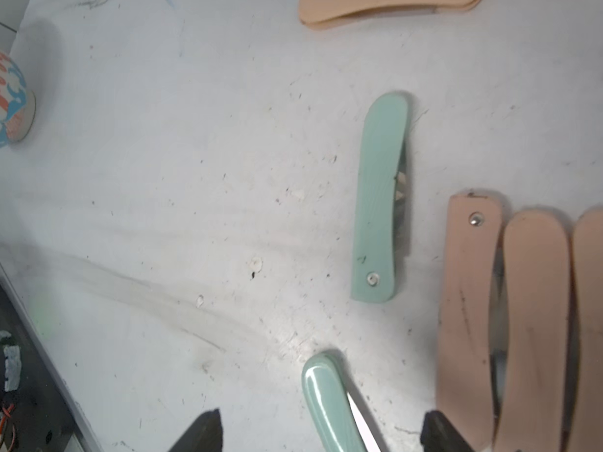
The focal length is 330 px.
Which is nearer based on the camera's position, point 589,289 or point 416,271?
point 589,289

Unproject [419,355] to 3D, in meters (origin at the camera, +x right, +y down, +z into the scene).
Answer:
(0.055, 0.056, 0.147)

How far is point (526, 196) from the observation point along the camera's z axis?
0.135 meters

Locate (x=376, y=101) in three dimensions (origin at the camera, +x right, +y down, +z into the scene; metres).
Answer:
(0.038, -0.058, 0.167)

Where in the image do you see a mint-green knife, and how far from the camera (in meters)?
(352,446), 0.149 meters

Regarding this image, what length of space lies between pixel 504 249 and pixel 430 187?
42mm

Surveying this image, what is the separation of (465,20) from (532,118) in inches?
2.27

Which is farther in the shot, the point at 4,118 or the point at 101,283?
the point at 4,118

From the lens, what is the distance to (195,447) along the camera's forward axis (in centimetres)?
7.8

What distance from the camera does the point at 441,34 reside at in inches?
6.49

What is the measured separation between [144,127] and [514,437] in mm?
299

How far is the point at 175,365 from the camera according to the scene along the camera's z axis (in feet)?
0.729

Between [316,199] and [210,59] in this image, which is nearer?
[316,199]

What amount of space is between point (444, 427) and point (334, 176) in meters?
0.127

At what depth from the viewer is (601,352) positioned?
108mm

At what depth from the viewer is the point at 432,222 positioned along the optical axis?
0.153m

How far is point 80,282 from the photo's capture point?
0.946 feet

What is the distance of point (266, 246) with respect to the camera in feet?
0.650
